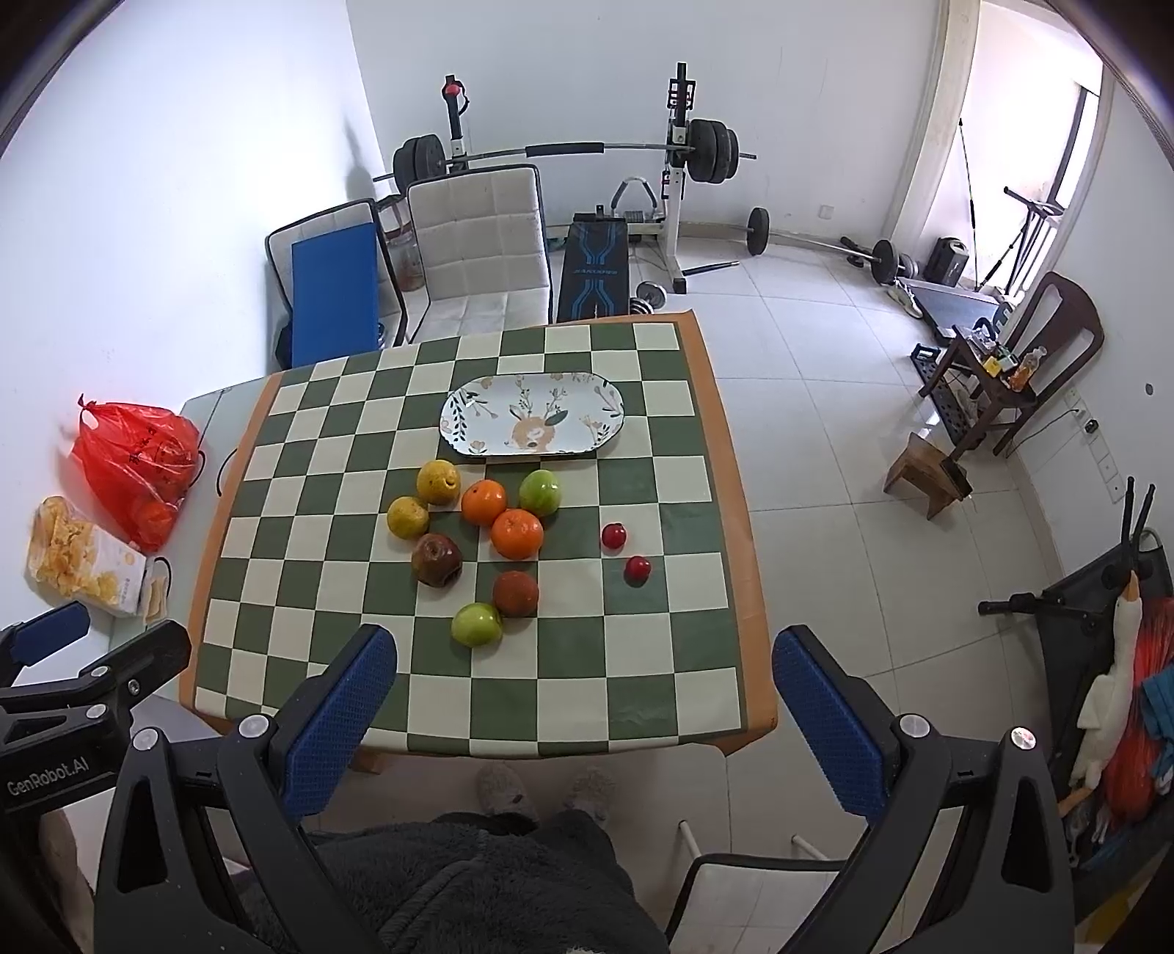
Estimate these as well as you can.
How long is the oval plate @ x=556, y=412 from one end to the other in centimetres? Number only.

27.1

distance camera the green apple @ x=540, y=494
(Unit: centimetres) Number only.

55.7

